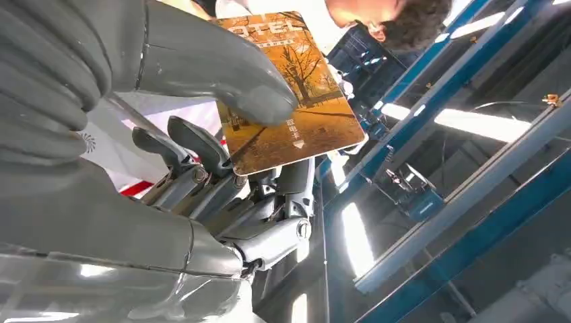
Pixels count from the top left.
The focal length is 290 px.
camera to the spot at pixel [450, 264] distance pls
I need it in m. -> 1.990 meters
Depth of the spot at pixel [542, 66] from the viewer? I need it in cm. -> 300.6 centimeters
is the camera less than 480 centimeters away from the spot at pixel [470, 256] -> yep
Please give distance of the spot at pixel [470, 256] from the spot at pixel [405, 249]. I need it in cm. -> 51.5 centimeters
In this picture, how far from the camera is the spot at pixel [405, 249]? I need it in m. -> 2.389 meters
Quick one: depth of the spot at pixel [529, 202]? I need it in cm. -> 180.2 centimeters
